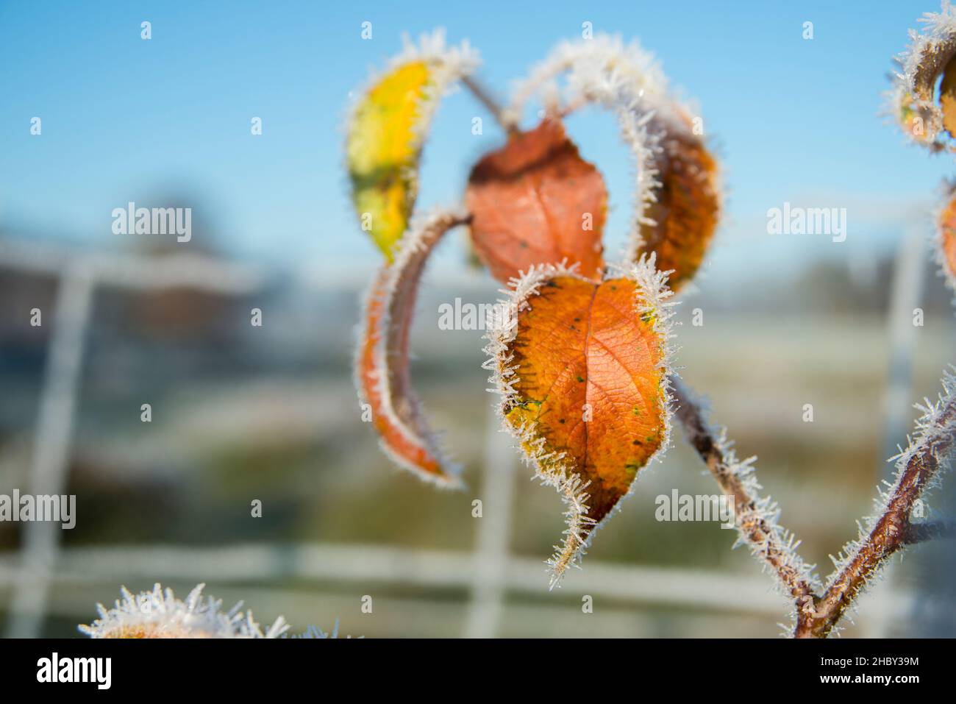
<question>Less than 0.3m between the lens and the frost-covered branch at [748, 502]? Yes or no?</question>
<answer>yes</answer>
<question>Estimate depth: the yellow leaf at [388, 153]. Measure in metres.</question>
<answer>about 0.159m</answer>
<question>I want to know how far point [626, 387] is from the camera. Measure in metres.</question>
<answer>about 0.123m</answer>
<question>Find the distance between the curled leaf at [586, 385] and the camera. Measure in metres.</question>
<answer>about 0.126m</answer>
<question>how far the frost-covered branch at [748, 502] from the curled leaf at [586, 385]
Measure in metres.</question>
<answer>about 0.042m</answer>
